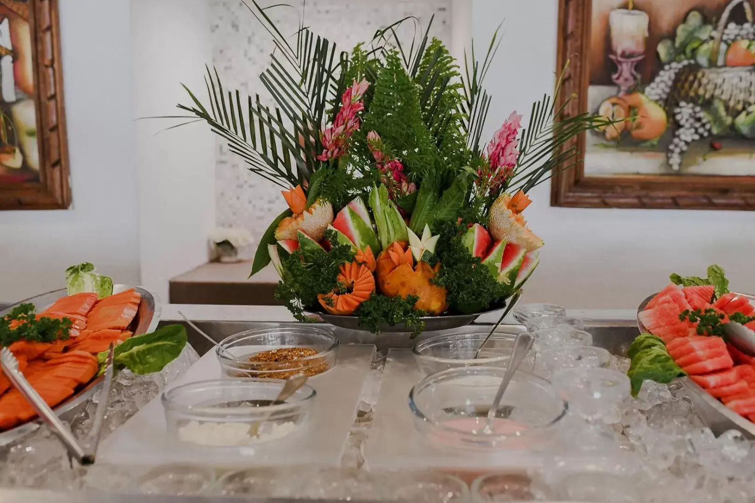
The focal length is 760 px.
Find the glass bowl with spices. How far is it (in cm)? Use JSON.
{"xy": [277, 352], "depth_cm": 125.2}
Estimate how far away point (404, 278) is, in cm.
128.6
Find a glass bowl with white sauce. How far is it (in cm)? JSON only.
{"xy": [235, 411], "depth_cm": 92.4}
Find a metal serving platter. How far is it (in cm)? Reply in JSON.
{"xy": [404, 329], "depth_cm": 131.1}
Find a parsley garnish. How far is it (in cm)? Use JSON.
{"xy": [465, 274], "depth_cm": 127.5}
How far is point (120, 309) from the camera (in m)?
1.369
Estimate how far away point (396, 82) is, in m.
1.339
